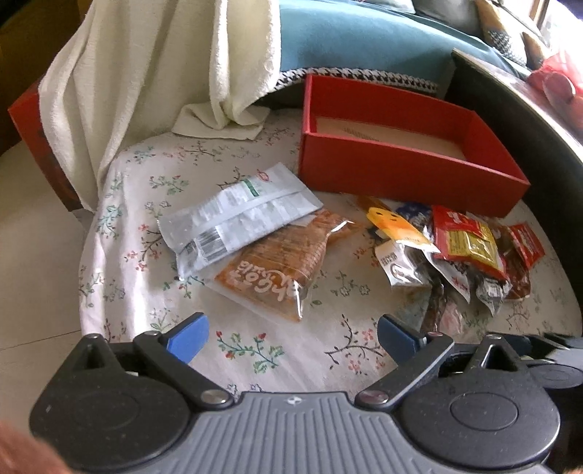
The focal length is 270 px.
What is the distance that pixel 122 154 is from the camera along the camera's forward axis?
29.3 cm

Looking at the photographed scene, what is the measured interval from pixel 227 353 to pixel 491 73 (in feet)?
1.938

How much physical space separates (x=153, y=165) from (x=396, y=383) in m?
0.332

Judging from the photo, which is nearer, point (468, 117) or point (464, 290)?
point (464, 290)

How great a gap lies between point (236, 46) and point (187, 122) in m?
0.124

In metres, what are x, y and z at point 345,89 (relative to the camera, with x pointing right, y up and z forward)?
(0.074, 0.236, 0.337)

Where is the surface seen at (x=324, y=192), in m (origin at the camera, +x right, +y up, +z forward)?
(0.033, 0.067, 0.297)

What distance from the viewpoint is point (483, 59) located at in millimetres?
376

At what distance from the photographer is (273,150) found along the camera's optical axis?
1.060 ft

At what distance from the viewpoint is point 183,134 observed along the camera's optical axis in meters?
0.319

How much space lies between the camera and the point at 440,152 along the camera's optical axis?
1.180 ft

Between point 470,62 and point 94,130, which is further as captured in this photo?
point 470,62

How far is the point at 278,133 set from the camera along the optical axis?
1.120ft

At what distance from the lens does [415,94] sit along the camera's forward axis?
33.1 cm

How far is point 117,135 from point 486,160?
52.2 cm

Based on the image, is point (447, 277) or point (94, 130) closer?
point (447, 277)

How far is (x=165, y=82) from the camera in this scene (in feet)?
0.874
